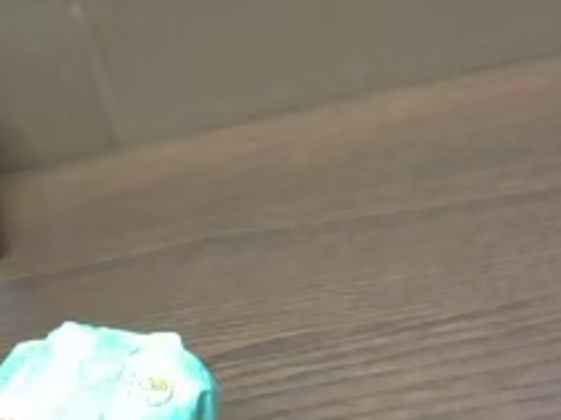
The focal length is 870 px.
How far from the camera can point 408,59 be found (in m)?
0.62

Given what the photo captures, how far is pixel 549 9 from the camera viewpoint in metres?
0.60

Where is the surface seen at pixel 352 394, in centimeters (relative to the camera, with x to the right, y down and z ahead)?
(2.8, 7.7, 37.6)

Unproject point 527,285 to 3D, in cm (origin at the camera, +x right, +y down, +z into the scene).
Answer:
(10.7, 3.3, 41.6)

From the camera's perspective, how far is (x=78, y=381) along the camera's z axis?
22.6 centimetres

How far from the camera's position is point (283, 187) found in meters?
0.54

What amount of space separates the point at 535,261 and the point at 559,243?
0.058 feet

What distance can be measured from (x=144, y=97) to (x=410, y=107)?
0.19 m

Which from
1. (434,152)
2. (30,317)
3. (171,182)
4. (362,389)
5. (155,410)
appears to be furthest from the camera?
(171,182)

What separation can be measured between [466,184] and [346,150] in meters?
0.09

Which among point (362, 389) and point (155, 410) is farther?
point (362, 389)

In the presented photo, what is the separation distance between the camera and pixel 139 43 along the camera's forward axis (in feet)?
2.00

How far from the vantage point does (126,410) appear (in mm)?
217

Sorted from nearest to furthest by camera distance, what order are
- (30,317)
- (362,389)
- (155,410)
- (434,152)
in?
(155,410) → (362,389) → (30,317) → (434,152)

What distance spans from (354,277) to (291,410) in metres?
0.10

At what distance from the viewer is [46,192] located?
2.021 ft

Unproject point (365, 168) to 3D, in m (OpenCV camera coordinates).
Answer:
(0.049, -0.025, 0.541)

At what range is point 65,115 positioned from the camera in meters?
0.64

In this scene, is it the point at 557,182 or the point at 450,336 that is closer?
the point at 450,336

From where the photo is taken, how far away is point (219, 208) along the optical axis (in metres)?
0.54

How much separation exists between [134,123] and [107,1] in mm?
96

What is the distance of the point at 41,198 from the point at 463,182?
29.0 cm

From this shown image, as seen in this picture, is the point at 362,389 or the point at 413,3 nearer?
the point at 362,389
